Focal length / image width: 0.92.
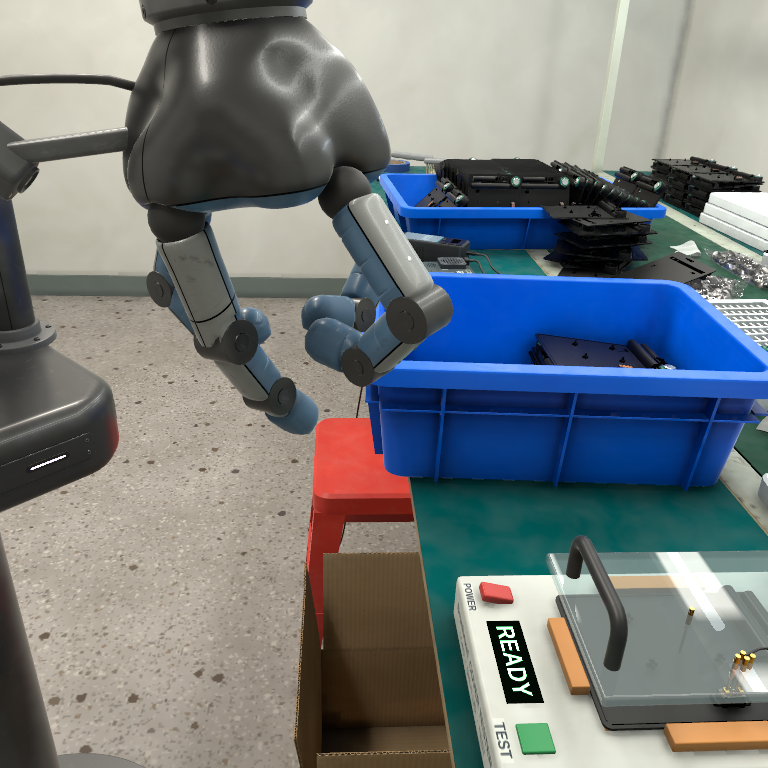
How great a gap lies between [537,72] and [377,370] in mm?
3172

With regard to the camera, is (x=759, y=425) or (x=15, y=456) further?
(x=759, y=425)

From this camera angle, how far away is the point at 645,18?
299.9cm

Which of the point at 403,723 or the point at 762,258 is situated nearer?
the point at 403,723

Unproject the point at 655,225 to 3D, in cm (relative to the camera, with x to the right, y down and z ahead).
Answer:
(68.3, -39.8, 179.6)

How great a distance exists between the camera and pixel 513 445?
716mm

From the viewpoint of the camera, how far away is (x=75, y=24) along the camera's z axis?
289.2 centimetres

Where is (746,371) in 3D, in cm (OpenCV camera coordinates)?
(36.3, -1.3, 71.5)

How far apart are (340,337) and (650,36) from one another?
10.894ft

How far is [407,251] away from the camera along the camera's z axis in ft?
0.82

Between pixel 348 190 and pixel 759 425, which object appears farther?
pixel 759 425

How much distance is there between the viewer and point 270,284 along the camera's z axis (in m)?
3.41

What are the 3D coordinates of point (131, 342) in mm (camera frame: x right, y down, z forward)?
(-1028, -169, 2907)

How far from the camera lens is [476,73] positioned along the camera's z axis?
10.030ft

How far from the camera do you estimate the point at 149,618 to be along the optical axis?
1561 millimetres

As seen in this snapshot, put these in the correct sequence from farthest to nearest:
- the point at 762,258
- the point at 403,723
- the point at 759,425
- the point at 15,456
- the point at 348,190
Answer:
1. the point at 762,258
2. the point at 403,723
3. the point at 759,425
4. the point at 15,456
5. the point at 348,190

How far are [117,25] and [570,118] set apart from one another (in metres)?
1.95

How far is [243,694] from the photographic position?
1391 mm

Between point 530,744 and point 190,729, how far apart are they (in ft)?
3.57

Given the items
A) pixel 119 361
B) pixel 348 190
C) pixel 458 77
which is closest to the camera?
pixel 348 190

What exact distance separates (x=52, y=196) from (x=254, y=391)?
3.34 metres

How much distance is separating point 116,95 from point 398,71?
119.6cm

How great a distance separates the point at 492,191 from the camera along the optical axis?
1.52 meters
